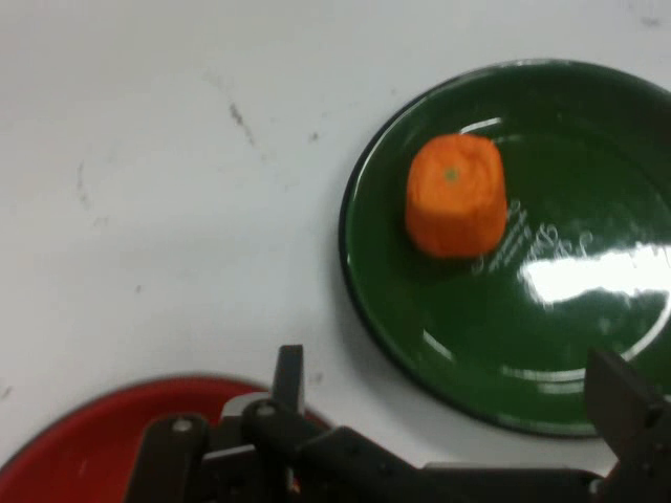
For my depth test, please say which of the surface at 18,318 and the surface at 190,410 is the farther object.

the surface at 18,318

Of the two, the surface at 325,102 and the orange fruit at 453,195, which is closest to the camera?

the orange fruit at 453,195

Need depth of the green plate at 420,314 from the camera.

approximately 36.5 cm

